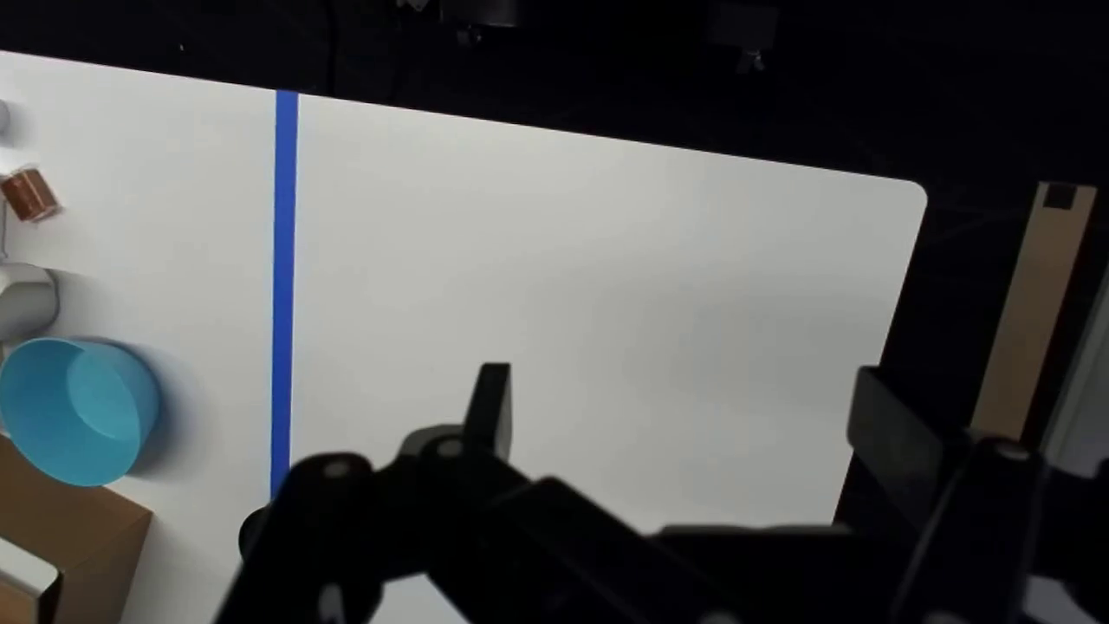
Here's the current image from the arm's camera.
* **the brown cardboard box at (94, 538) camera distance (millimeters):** 733
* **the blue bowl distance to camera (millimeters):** 770
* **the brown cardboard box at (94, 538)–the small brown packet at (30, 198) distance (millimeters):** 391
